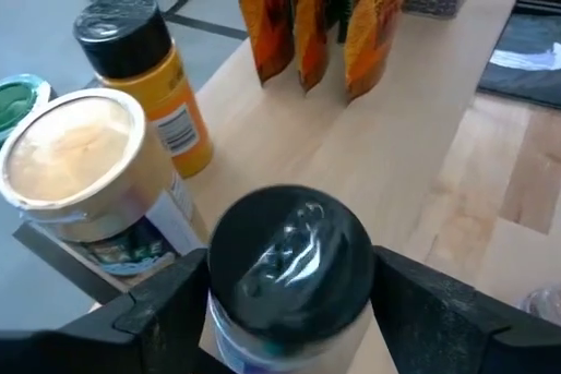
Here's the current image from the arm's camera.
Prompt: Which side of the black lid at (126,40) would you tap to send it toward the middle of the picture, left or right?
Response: Left.

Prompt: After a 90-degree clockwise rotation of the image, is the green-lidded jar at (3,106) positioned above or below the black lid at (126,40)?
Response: Above.

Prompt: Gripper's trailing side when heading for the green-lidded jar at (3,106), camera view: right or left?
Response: Right.

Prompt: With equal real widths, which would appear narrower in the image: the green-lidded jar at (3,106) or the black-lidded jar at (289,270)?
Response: The green-lidded jar.

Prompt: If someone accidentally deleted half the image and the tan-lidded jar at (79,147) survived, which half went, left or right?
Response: Right.

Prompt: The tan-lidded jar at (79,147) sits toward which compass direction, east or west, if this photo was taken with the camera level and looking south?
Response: East.

